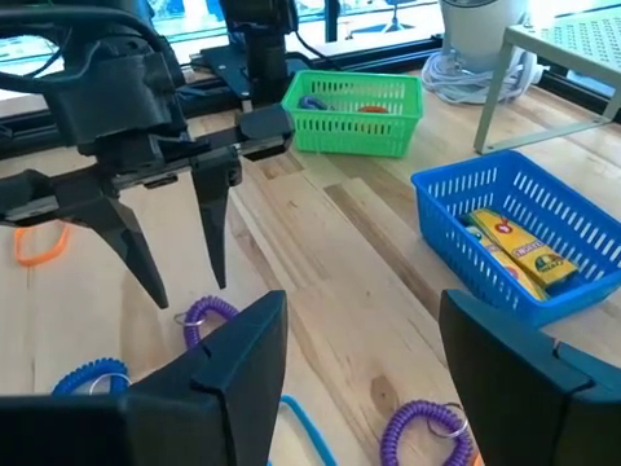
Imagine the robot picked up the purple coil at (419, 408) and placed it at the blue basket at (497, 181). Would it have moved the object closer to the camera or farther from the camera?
Farther.
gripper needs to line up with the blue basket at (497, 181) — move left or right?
Right.
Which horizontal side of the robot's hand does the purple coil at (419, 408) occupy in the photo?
Right.
